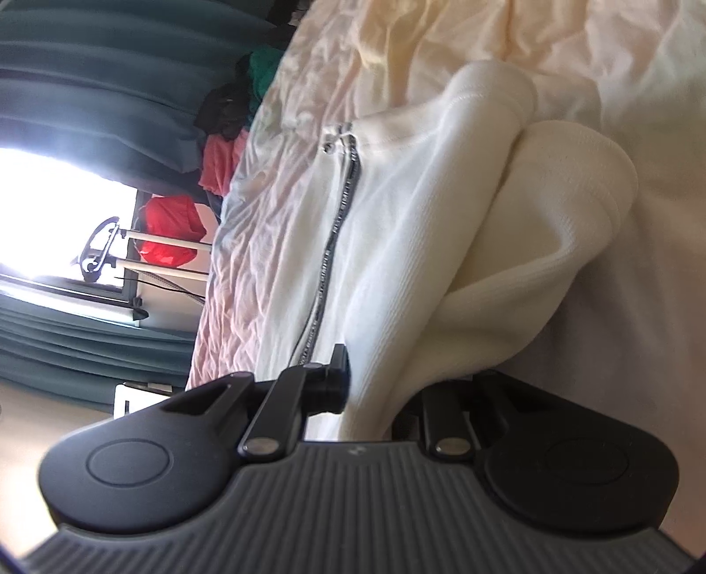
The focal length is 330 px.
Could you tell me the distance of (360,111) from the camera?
0.957 ft

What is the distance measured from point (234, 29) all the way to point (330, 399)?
5.613 feet

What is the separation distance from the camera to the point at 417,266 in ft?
0.273

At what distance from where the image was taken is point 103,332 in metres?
1.433

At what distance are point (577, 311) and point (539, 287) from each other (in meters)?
0.055

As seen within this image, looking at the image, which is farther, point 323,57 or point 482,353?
point 323,57

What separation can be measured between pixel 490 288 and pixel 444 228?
0.020 meters

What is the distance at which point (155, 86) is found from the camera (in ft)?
3.691

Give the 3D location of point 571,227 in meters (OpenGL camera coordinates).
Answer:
(0.055, 0.012, -0.071)

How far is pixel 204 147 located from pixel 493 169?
152.8 centimetres

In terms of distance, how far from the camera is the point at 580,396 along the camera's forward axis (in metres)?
0.102

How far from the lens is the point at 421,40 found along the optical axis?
9.23 inches

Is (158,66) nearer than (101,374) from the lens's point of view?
Yes

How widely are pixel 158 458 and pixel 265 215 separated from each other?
41.3 cm

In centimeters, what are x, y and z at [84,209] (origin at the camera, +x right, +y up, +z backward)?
(-145.8, 34.5, -126.4)

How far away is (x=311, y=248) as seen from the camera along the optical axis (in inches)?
12.31

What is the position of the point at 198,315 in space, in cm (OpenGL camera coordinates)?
(-94.6, -23.8, -176.7)

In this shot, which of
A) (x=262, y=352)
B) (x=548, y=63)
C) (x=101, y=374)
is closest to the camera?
(x=548, y=63)

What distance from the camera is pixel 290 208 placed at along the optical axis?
373mm

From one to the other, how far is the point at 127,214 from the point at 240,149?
2.727 ft

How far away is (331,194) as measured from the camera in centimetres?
29.2

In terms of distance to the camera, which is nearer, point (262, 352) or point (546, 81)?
point (546, 81)

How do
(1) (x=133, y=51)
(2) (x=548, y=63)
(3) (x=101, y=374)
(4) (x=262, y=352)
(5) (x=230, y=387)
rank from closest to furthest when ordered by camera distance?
(5) (x=230, y=387), (2) (x=548, y=63), (4) (x=262, y=352), (1) (x=133, y=51), (3) (x=101, y=374)
